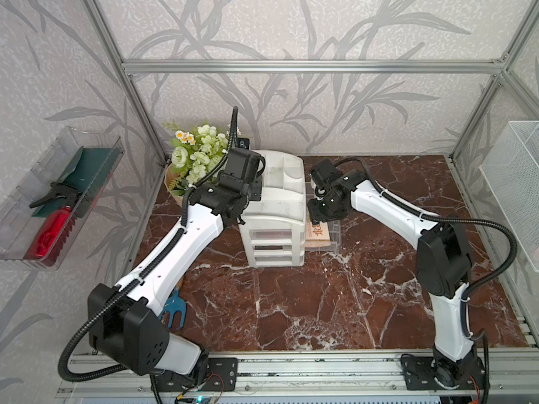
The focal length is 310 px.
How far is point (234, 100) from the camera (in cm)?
108.3
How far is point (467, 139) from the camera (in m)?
1.170
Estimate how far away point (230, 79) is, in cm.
101.9
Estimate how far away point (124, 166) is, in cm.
101.6
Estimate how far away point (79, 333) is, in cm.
38.1
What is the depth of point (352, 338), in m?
0.807
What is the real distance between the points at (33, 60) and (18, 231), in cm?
36.7
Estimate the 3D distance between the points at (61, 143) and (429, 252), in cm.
84.6
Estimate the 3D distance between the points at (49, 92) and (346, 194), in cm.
71.7
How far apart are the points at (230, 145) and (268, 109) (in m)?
0.547
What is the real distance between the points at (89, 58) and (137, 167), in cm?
38.8
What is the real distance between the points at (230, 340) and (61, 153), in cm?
62.8
